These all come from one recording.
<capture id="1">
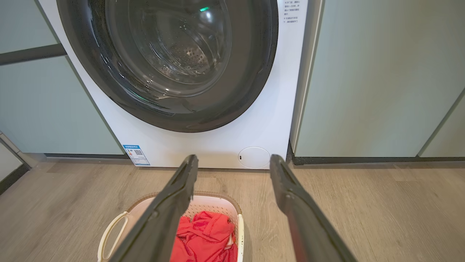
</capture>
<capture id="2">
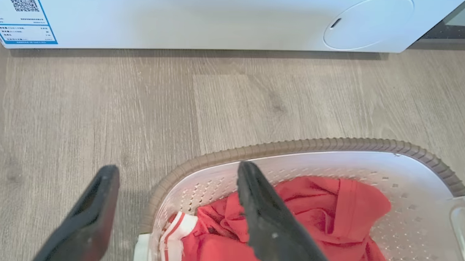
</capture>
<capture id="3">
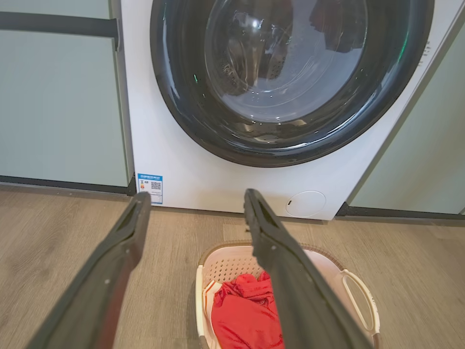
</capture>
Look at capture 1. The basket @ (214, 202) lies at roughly 469 mm from the camera.
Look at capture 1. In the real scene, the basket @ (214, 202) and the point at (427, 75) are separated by 642 mm, point to point.
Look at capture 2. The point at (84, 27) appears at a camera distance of 349 mm.
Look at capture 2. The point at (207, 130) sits 422 mm from the camera.
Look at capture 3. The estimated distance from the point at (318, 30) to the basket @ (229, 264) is 497 mm.
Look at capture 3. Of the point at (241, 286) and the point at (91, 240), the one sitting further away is the point at (91, 240).
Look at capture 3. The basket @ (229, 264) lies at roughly 520 mm from the camera.
